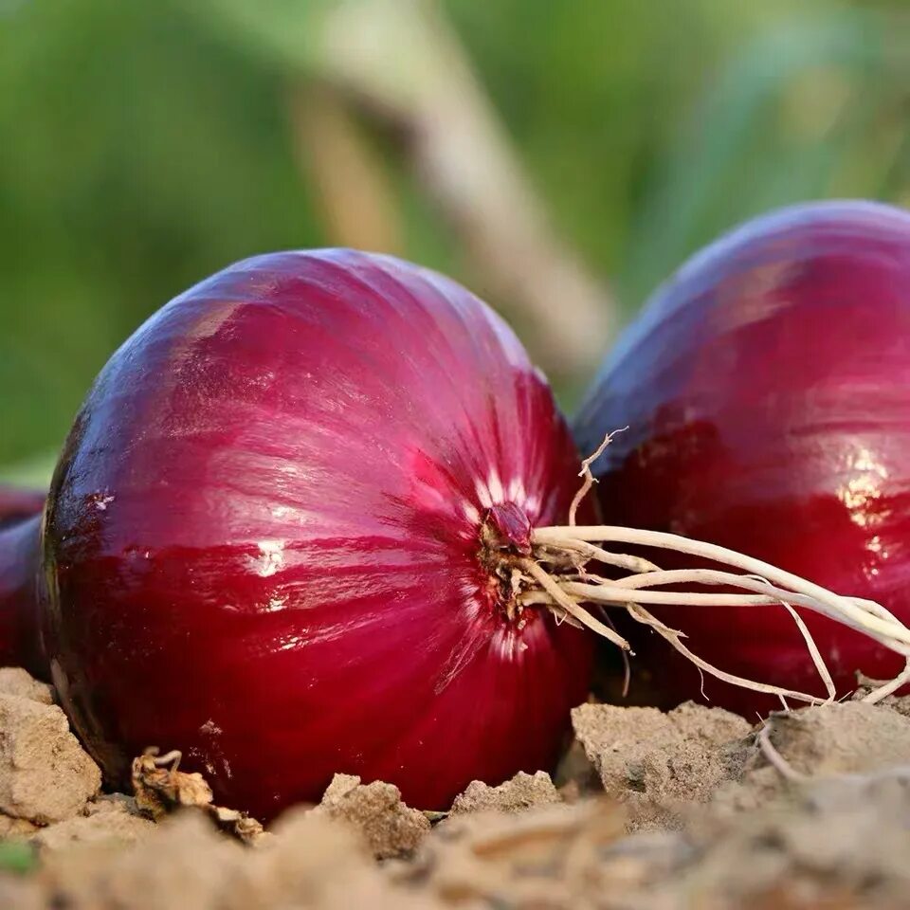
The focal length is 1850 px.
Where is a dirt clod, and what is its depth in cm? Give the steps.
Location: (661, 755)
Opposite edges: (585, 750), (742, 759)
Size in pixels = √((742 − 585)² + (759 − 750)²) = 157 px
Actual size ≈ 2.1 cm
Distance = focal length × actual size / size in pixels = 1850 × 2.1 / 157 = 24.7 cm
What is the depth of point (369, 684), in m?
0.233
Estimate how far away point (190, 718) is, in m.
0.231
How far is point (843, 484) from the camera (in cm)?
25.8
